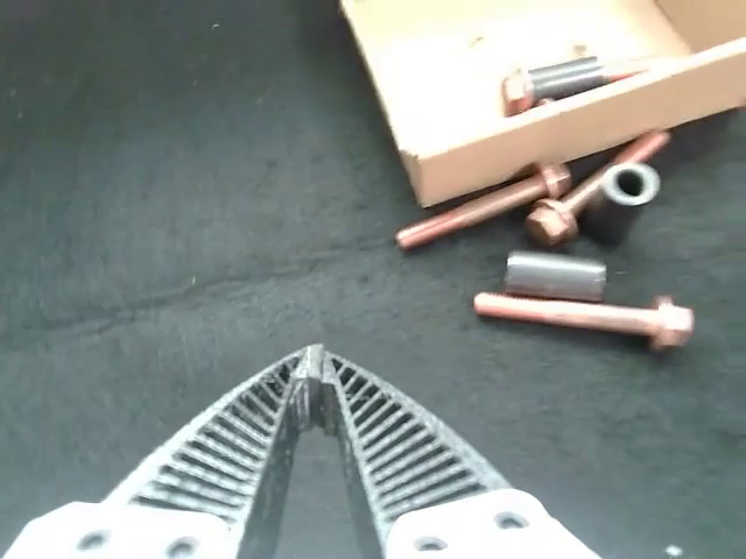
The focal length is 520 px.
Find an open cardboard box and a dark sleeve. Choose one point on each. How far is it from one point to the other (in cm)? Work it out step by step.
Open cardboard box: pixel (488, 141), depth ~ 20.3 cm
Dark sleeve: pixel (555, 275), depth ~ 19.6 cm
Difference across the image ~ 5.7 cm
Depth difference = 20.3 - 19.6 = 0.7 cm
Total distance = sqrt(difference across the image**2 + depth difference**2) = sqrt(5.7**2 + 0.7**2) = 5.7 cm
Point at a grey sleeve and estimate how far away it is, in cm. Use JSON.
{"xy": [631, 185], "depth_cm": 19.8}
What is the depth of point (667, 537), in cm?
16.9
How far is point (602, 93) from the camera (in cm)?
20.1
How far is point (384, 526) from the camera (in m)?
0.08
